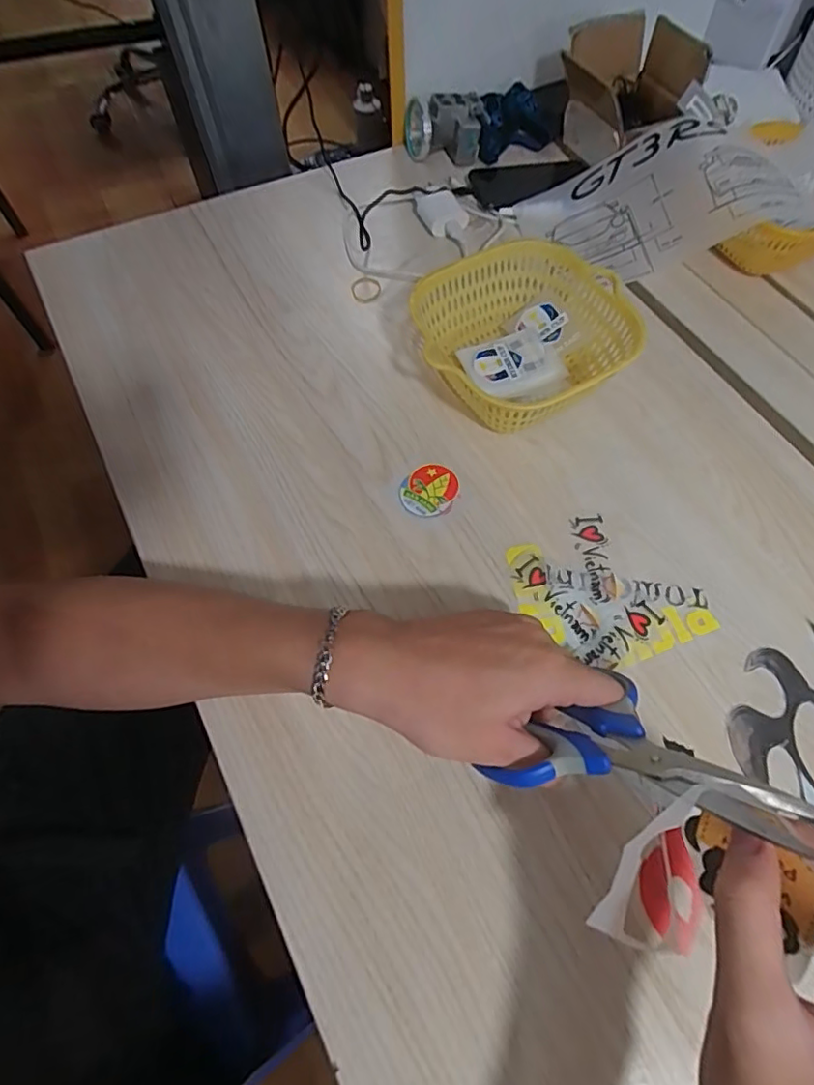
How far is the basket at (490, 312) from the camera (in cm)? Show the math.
Endpoints: (438, 376), (610, 272)
Actual size ≈ 16.5 cm
Apparent size = √((610 - 438)² + (376 - 272)²) = 201 px
Focal length ≈ 570 px
Depth = focal length × actual size / apparent size = 570 × 16.5 / 201 = 46.8 cm
